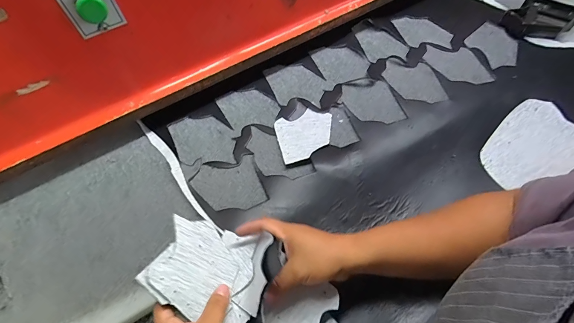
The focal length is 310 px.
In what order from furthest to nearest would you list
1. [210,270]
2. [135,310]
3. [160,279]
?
[135,310] > [210,270] > [160,279]

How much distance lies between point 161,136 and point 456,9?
2.304 feet

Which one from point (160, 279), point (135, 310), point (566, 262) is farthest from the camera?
point (135, 310)

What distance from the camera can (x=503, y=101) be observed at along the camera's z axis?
56.9 cm

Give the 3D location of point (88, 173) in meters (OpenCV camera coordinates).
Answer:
(-0.342, 0.020, 0.534)

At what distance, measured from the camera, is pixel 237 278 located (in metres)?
0.387

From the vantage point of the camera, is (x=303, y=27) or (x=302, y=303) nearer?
(x=302, y=303)

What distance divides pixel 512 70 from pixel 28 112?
2.716 ft

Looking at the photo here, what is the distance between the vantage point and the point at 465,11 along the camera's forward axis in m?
0.708

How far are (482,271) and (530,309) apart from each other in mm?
51

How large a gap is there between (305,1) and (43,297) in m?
0.627

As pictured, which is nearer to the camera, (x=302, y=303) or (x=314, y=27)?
(x=302, y=303)

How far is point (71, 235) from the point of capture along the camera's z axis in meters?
0.477

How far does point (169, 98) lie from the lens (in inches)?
21.38

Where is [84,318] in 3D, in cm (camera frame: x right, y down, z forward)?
(-27.3, 21.1, 41.7)

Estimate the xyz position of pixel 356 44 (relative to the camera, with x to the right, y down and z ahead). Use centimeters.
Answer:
(14.6, -24.6, 65.6)

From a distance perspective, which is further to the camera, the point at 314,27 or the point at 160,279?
the point at 314,27

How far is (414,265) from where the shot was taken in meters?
0.360

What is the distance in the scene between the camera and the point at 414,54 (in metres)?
0.638

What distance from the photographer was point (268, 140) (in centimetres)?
55.4

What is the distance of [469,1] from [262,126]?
0.548 m

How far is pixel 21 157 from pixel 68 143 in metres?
0.075

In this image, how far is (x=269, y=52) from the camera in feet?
1.914
